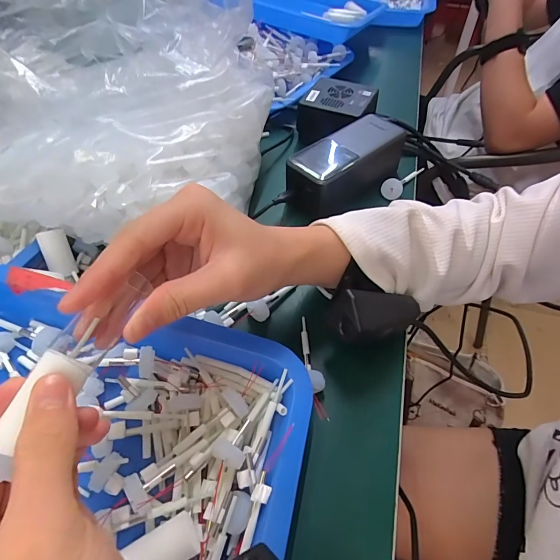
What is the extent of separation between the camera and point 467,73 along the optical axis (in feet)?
3.284

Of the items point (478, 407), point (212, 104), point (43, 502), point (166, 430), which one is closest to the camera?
point (43, 502)

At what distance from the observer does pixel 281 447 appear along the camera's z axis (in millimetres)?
211

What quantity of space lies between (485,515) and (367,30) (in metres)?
0.693

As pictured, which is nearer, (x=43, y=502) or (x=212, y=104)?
(x=43, y=502)

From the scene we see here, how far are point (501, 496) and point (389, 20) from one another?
2.441ft

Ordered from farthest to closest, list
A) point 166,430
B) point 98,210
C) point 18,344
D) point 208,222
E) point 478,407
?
point 478,407, point 98,210, point 18,344, point 166,430, point 208,222

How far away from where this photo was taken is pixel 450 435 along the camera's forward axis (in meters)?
0.413

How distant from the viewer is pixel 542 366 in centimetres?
103.5

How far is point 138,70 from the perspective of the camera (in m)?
0.394

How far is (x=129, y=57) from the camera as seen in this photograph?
0.383m

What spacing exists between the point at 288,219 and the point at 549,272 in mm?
230

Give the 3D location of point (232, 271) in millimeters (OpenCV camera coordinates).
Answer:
(-24, -4, 186)

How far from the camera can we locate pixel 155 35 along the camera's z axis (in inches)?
14.53

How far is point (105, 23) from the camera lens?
0.364m

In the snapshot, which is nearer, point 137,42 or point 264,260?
point 264,260

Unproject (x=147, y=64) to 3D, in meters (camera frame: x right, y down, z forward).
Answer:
(-0.143, -0.234, 0.391)

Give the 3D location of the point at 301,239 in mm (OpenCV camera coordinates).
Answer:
(14, -26, 233)

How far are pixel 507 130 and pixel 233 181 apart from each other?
0.515 metres

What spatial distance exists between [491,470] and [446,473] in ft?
0.150

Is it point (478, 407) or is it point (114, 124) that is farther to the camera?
point (478, 407)

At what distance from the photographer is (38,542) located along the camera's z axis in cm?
10.7

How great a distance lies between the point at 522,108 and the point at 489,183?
0.277 metres
